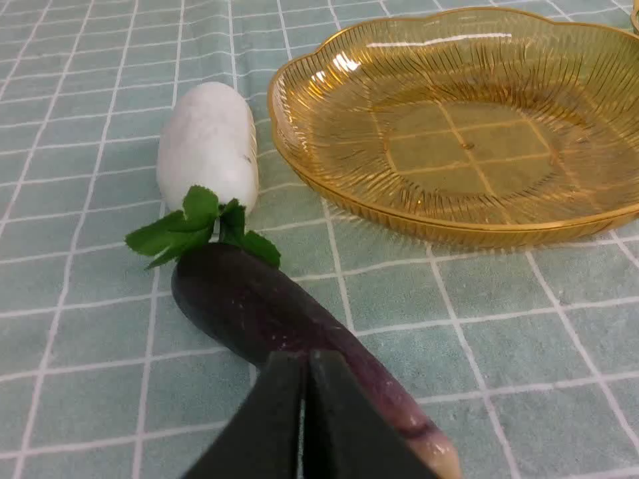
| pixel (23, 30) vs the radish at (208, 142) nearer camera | The radish at (208, 142). |
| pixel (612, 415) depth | 24.2 centimetres. |
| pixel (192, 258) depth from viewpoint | 26.7 centimetres. |
